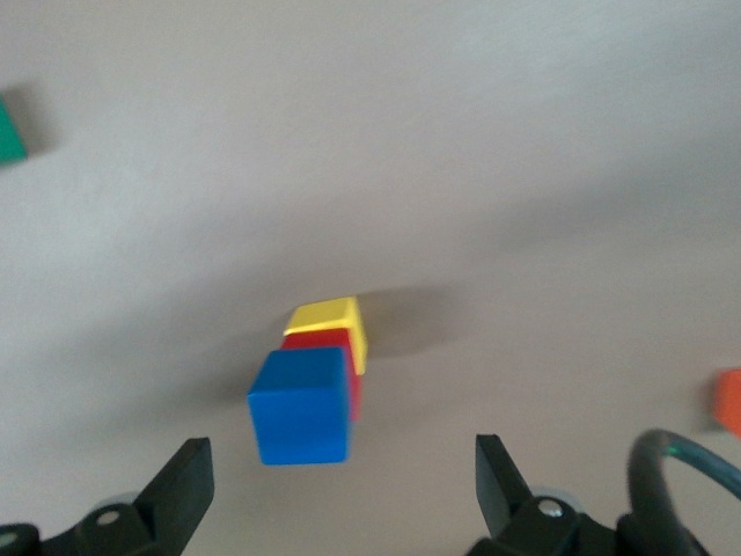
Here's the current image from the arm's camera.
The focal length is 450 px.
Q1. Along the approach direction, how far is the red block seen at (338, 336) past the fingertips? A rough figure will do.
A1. about 16 centimeters

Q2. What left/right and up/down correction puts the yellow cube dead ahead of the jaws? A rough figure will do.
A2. left by 2 centimeters, up by 1 centimeter

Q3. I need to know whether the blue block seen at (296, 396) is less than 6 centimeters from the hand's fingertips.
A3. nope

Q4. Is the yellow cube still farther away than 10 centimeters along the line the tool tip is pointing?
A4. yep

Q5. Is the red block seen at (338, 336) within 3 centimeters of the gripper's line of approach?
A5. yep

